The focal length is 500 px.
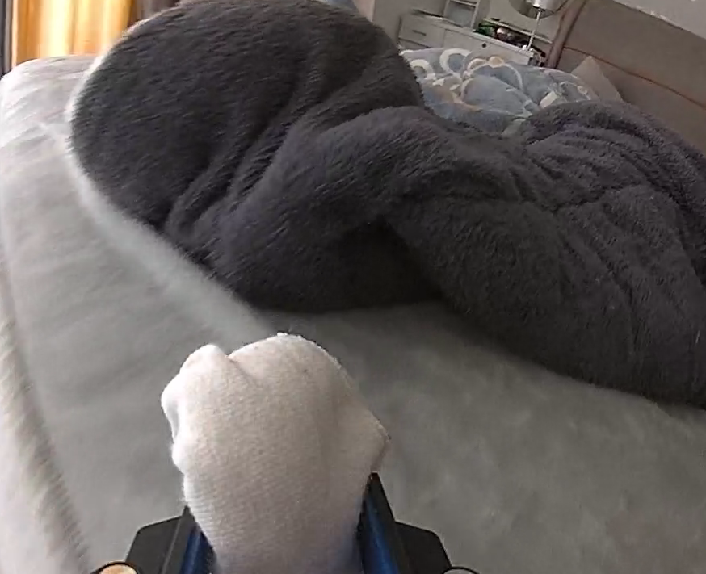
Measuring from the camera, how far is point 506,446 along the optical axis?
9.23 inches

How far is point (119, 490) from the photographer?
16.0cm

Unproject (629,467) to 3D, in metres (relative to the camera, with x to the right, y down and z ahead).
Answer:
(0.168, 0.098, 0.247)

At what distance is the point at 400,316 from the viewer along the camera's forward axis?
12.15 inches

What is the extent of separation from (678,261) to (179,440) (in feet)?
1.272

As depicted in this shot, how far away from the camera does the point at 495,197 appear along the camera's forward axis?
275 mm

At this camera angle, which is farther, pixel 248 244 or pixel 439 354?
pixel 439 354

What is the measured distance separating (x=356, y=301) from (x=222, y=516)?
204 millimetres

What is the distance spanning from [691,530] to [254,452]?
0.878 feet

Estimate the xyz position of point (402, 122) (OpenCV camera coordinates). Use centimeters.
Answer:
(2.7, -8.6, 24.8)

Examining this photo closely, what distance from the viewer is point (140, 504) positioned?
157 millimetres

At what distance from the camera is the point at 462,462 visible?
8.47 inches

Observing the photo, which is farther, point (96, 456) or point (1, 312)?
point (1, 312)

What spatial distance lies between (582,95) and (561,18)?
727mm

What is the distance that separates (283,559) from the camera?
0.090m

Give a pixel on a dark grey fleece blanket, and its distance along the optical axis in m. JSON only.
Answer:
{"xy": [451, 190], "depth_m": 0.251}

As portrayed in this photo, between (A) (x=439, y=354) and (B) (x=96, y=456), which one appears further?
(A) (x=439, y=354)

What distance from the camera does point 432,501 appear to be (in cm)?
18.8
